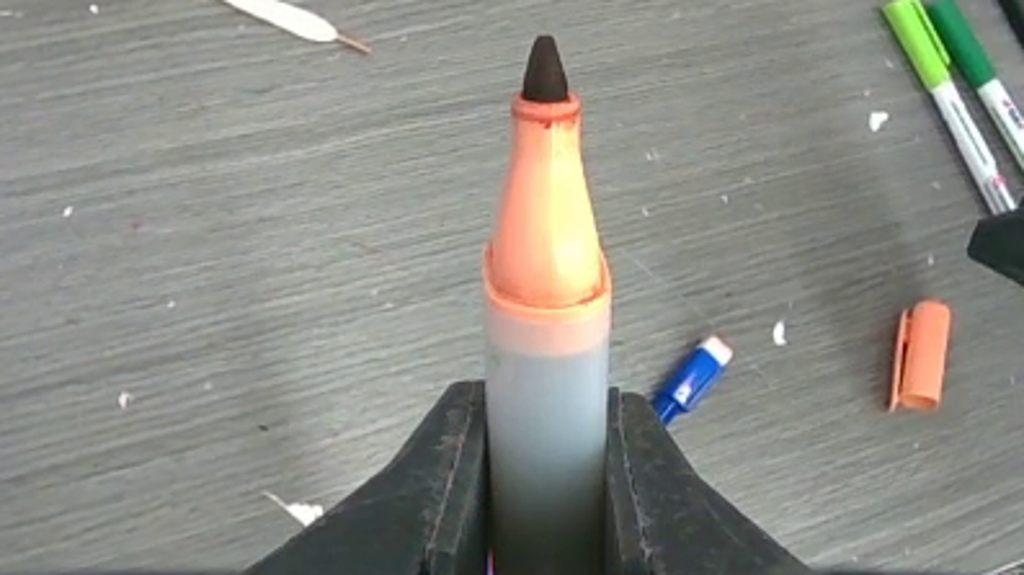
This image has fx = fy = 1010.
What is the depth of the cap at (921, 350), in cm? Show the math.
Actual size ≈ 4.2 cm
Edges: (914, 408), (927, 301)
Size in pixels = √((927 − 914)² + (408 − 301)²) = 108 px
Depth = focal length × actual size / size in pixels = 1010 × 4.2 / 108 = 39.3 cm
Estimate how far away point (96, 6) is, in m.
0.35
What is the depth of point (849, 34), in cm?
43.2
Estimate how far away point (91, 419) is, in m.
0.32
